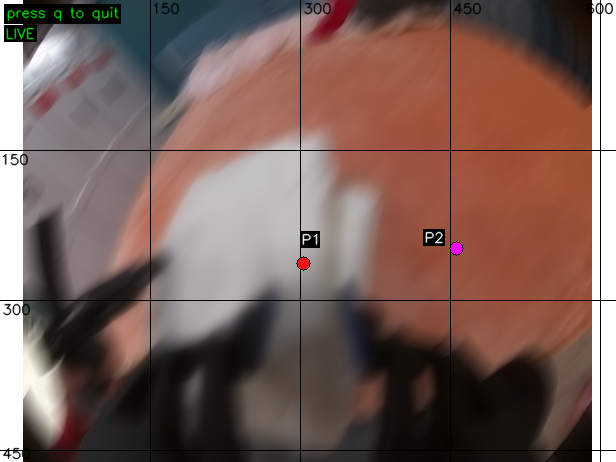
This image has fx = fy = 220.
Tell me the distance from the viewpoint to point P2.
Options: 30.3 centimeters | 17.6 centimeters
17.6 centimeters
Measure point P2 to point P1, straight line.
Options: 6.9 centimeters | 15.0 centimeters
15.0 centimeters
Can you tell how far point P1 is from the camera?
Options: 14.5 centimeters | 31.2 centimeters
14.5 centimeters
